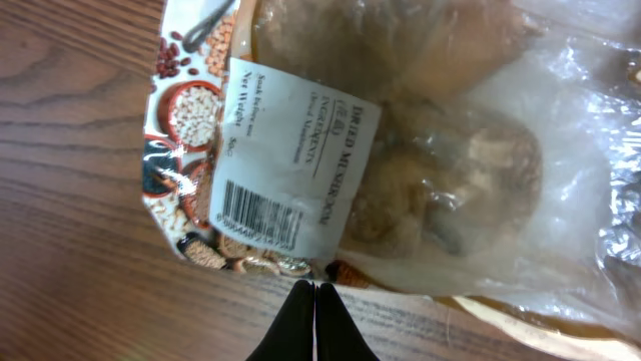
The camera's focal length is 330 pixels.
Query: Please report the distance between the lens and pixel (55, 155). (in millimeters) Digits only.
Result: 138
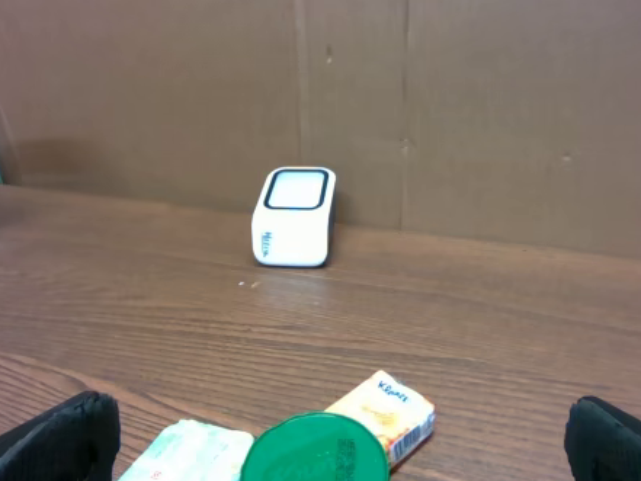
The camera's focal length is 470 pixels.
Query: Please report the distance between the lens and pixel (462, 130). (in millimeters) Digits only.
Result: 565
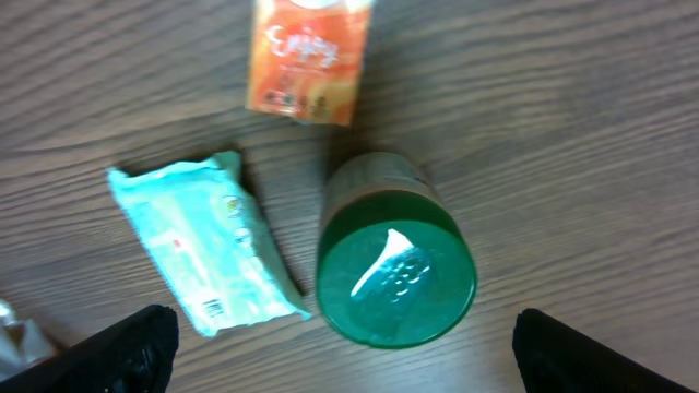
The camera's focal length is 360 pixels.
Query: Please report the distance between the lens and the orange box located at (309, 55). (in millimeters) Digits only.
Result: 161
